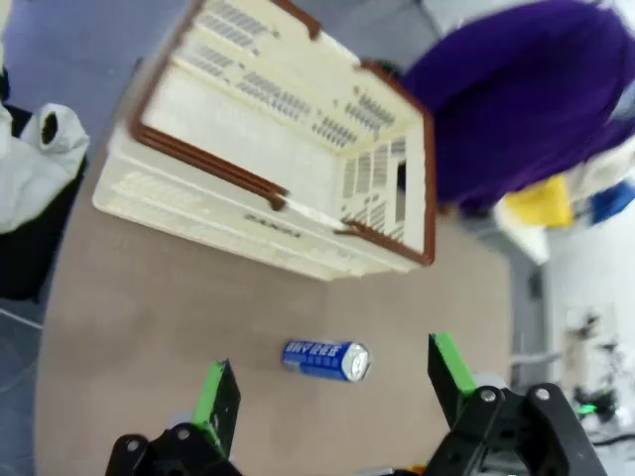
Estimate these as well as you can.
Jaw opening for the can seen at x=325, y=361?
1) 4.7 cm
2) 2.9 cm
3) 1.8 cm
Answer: 1) 4.7 cm
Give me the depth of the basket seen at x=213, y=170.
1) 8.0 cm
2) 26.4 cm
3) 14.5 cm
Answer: 2) 26.4 cm
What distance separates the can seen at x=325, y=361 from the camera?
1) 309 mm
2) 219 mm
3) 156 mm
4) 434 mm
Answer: 4) 434 mm
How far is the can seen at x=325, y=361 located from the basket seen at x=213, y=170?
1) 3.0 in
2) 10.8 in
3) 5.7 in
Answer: 2) 10.8 in
